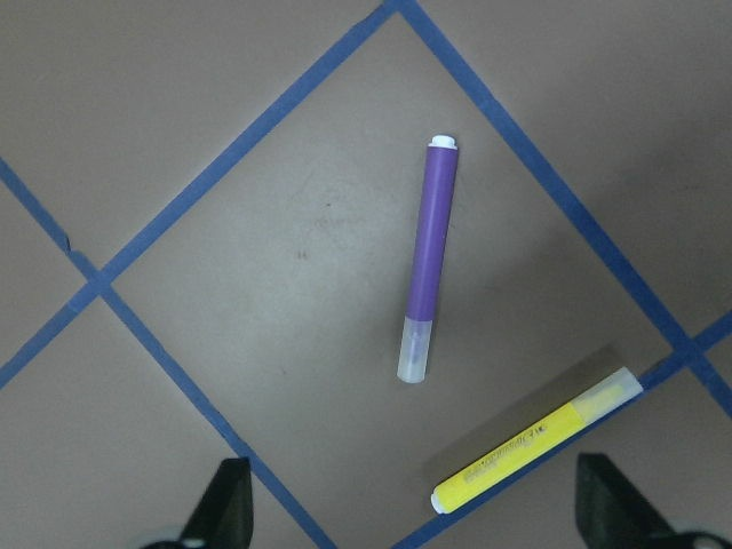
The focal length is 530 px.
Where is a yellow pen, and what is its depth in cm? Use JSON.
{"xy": [619, 388], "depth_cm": 28.2}
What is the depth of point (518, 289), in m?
0.291
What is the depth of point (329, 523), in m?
0.328
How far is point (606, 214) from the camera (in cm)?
27.8
